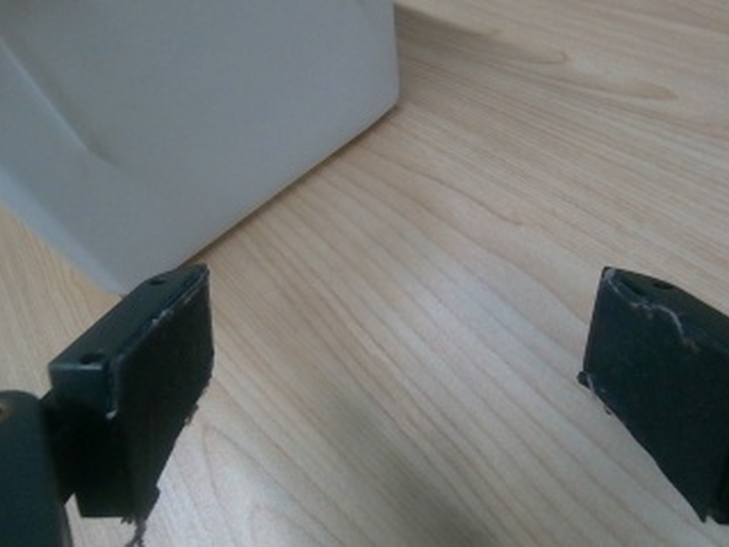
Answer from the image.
Q1. How far into the scene is point (529, 256), counting from the camera?
A: 1.6 inches
B: 0.8 inches
C: 3.3 inches
D: 6.8 inches
A1. D

Q2. Of point (64, 415) and point (256, 238), which has the smaller depth?
A: point (64, 415)
B: point (256, 238)
A2. A

Q3. Compared with point (349, 142), is point (254, 160) closer to the camera?
A: Yes
B: No
A3. A

Q4. Check whether the distance from the camera to point (167, 260) exceeds 5 inches.
A: No
B: Yes
A4. B

